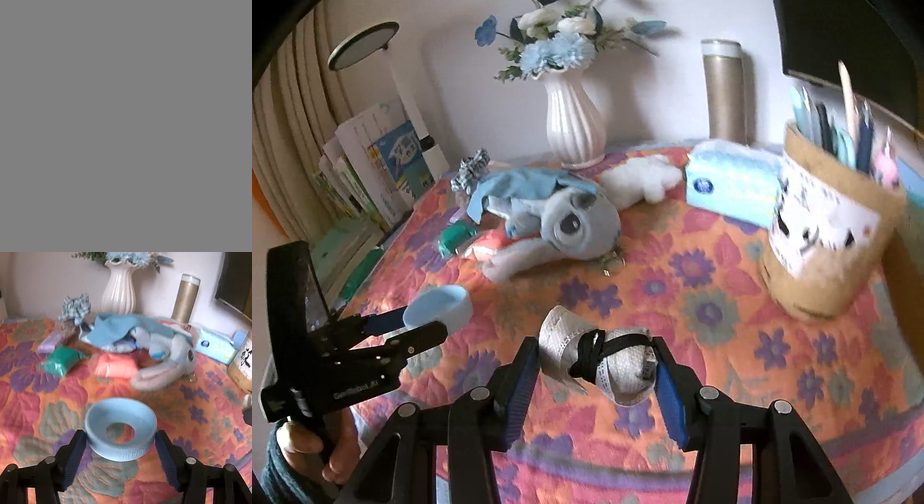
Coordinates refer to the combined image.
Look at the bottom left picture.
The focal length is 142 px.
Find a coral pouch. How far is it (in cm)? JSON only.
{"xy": [115, 365], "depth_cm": 18.5}
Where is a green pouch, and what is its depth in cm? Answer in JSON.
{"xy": [60, 360], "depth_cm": 17.1}
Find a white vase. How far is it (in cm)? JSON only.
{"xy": [119, 293], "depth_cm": 27.1}
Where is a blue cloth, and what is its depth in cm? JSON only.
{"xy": [120, 330], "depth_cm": 16.2}
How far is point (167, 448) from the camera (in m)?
0.088
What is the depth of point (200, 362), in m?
0.265
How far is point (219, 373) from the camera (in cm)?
25.3
